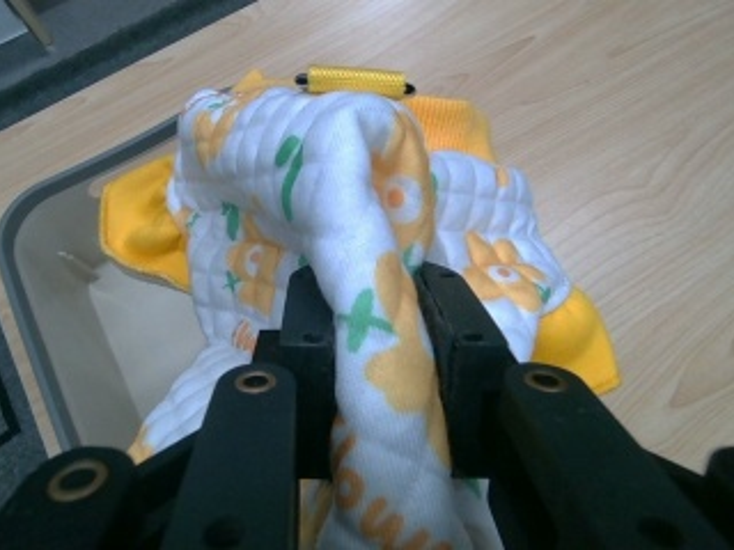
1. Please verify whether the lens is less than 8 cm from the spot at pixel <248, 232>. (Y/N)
N.
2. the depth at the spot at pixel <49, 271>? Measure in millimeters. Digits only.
302
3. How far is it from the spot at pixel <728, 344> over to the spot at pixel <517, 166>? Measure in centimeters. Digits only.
18.0
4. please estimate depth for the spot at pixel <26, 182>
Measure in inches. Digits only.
15.2
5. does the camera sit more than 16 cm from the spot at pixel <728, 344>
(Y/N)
Y.
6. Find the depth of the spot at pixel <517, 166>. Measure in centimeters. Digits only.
38.8
